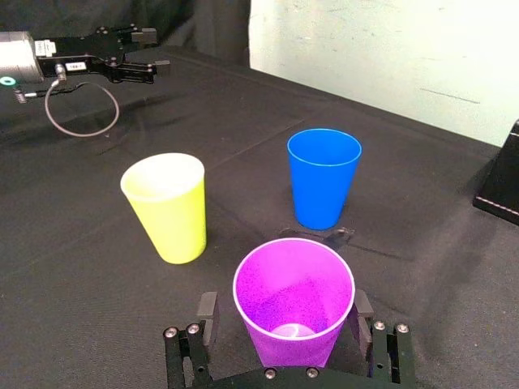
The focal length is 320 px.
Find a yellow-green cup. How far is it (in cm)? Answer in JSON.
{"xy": [163, 186], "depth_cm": 27.5}
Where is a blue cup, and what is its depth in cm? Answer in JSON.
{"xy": [323, 154], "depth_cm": 31.5}
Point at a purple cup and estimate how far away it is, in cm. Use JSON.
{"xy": [293, 285], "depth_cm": 20.9}
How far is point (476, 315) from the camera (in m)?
0.239
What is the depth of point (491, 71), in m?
0.604
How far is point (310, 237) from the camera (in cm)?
30.6
